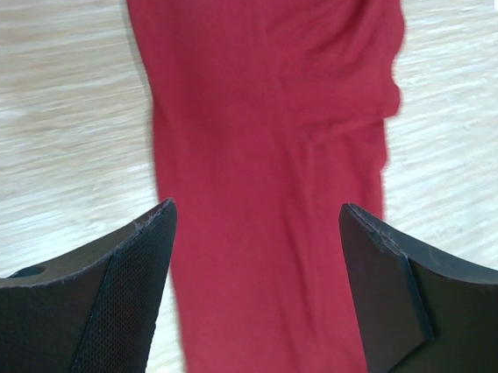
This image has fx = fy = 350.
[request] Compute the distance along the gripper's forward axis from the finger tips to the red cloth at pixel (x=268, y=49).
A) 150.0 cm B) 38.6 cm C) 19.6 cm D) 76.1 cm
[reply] C)
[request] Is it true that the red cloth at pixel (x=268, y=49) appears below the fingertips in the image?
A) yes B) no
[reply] B)
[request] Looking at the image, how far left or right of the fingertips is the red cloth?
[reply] Right by 0.5 cm.
